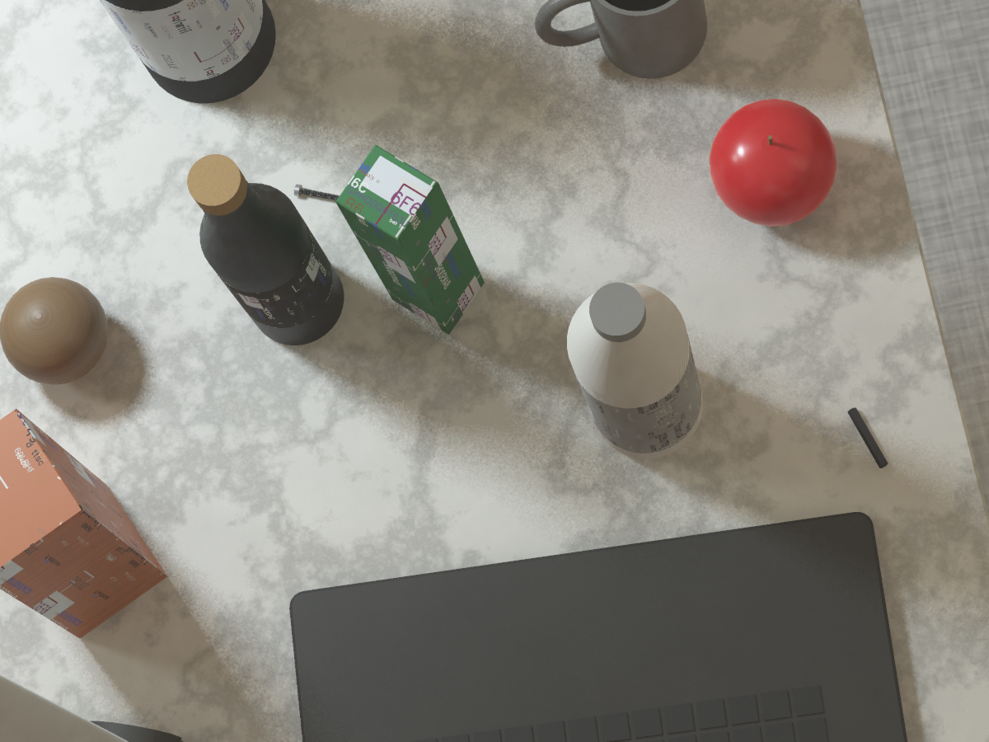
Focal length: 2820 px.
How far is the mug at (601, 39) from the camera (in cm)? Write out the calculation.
Actual span ≈ 10.3 cm
Edge pixels: (542, 39), (704, 39)
Span in pixels = 704 - 542 = 162 px
Depth = focal length * actual span / span in pixels = 2820 * 10.3 / 162 = 179.3 cm
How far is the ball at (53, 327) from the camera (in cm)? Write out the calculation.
Actual span ≈ 6.6 cm
Edge pixels: (53, 277), (53, 384)
Span in pixels = 384 - 277 = 107 px
Depth = focal length * actual span / span in pixels = 2820 * 6.6 / 107 = 173.9 cm
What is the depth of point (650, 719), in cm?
166.1
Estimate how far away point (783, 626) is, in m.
1.666
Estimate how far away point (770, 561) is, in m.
1.677
